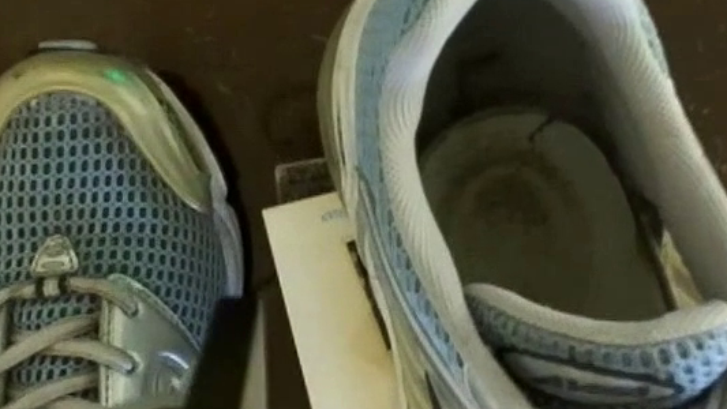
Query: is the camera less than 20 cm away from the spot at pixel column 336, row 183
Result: no
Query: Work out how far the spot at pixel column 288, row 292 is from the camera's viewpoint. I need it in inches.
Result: about 12.2 in
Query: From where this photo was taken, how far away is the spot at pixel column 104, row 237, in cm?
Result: about 29.6 cm
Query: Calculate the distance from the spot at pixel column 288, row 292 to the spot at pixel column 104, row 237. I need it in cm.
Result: about 5.8 cm
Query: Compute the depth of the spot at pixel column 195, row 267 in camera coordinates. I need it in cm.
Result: about 30.8 cm
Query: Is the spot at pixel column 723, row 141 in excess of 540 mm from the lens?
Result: no
